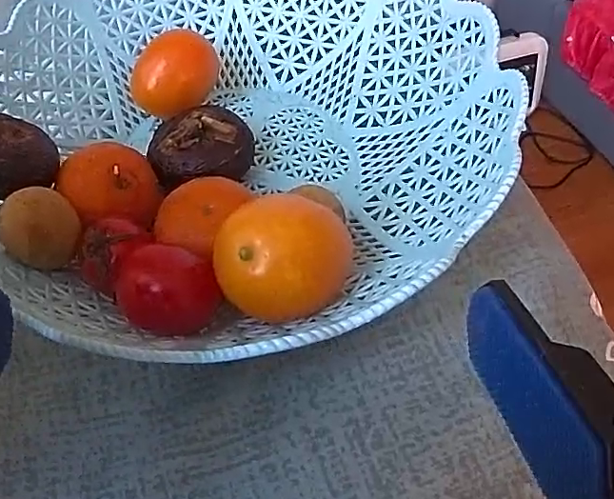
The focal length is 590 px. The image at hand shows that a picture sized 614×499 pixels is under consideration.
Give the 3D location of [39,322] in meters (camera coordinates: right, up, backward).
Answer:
(-0.065, -0.020, -0.135)

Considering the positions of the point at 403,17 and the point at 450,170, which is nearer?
the point at 450,170

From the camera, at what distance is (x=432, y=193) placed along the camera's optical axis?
0.200 metres

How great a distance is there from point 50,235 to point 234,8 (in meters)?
0.154

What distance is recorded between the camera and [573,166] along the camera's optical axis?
4.386 ft

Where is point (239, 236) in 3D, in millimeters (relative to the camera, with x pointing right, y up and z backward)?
(-18, 3, -154)

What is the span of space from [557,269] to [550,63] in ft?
4.471

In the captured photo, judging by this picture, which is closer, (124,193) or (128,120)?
(124,193)

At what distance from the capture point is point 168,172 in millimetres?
210

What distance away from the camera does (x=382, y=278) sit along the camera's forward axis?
6.86 inches

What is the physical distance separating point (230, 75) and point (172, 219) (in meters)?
0.111

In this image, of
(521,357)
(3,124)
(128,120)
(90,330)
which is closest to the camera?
(521,357)

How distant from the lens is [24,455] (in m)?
0.156

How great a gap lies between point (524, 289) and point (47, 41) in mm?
224

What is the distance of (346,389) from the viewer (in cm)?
17.1

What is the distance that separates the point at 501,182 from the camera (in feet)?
0.521

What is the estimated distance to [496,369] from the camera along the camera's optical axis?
106 millimetres

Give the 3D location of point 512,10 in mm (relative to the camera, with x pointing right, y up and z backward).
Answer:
(589, 629, -1460)

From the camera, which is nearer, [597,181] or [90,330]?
[90,330]

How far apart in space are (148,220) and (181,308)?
0.051 metres

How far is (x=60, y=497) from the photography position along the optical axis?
5.83 inches

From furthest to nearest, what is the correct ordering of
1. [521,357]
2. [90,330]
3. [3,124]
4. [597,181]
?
[597,181], [3,124], [90,330], [521,357]

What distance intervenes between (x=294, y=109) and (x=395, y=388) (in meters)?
0.137
